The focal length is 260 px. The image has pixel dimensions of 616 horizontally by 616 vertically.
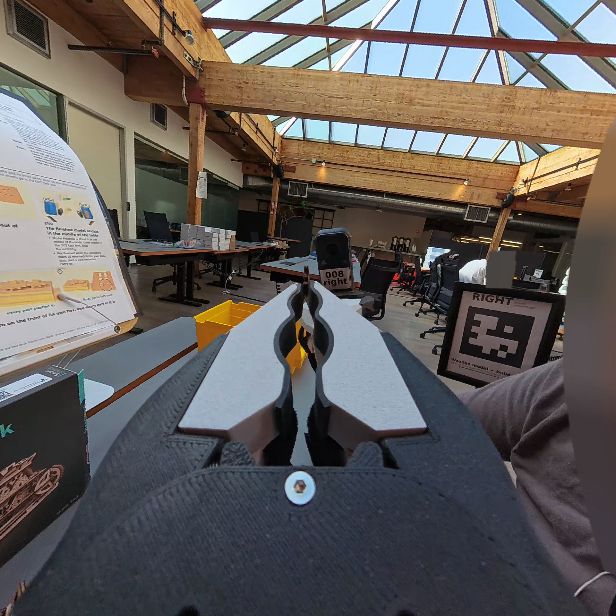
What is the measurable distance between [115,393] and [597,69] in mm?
6932

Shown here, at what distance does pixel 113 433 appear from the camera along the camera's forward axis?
408mm

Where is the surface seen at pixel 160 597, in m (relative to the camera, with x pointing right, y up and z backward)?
(-0.022, -0.043, -0.038)

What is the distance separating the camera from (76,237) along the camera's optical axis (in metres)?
0.42

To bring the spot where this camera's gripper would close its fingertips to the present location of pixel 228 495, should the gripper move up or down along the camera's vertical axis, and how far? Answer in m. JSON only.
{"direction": "down", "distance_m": 0.050}

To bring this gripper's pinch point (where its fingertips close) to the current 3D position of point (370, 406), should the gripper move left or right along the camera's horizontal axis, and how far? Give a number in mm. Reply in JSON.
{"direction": "right", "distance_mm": 17}

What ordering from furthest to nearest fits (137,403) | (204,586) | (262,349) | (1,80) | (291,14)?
(291,14), (1,80), (137,403), (262,349), (204,586)

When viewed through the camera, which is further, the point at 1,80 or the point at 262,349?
the point at 1,80

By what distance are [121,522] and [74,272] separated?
20.01 inches

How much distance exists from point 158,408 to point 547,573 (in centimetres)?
8.6

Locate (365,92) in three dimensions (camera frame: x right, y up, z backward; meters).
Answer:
(0.826, 3.068, -3.686)

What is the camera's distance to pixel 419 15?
4.12 meters

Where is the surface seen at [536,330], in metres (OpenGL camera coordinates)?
(0.604, -0.060, -0.684)

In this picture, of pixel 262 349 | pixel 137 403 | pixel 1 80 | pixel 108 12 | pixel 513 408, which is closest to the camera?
pixel 262 349

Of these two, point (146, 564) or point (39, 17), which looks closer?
point (146, 564)

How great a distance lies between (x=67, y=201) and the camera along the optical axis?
16.21 inches

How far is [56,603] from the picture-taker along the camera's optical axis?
3.9cm

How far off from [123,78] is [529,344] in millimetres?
6345

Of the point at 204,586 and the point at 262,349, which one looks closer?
the point at 204,586

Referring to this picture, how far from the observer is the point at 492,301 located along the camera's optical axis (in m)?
0.73

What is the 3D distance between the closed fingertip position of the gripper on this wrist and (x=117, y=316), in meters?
0.47

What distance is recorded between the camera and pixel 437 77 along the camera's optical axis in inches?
187.85

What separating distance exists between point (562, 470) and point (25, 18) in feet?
18.41

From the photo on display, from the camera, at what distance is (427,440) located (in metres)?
0.06

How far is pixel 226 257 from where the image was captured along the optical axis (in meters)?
3.72

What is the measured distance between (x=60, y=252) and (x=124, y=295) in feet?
0.38

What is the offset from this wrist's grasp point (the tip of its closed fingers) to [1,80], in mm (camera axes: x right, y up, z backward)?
(-3452, 2548, -2761)
